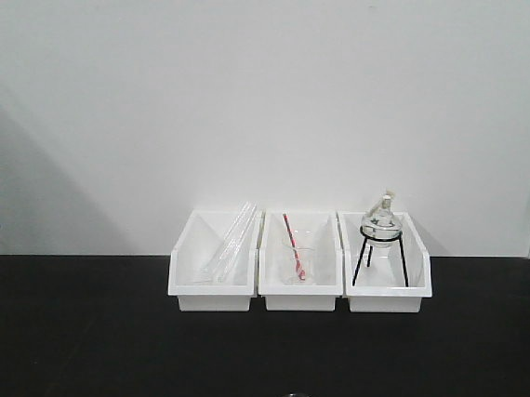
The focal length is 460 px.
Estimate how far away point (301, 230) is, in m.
1.014
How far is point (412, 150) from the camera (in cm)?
95.2
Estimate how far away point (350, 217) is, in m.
1.001
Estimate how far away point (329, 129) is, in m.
0.938
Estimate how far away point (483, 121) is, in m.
0.939
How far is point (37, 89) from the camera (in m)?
0.905
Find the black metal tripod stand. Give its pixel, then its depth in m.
(369, 252), 1.022 m
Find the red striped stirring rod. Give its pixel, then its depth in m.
(301, 272), 0.962 m
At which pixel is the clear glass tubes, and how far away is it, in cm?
(233, 244), 100.4 cm
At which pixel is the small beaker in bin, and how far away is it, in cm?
(290, 274), 96.6 cm
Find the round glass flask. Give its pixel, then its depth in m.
(380, 225), 0.906 m
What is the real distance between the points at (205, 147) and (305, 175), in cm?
21.6
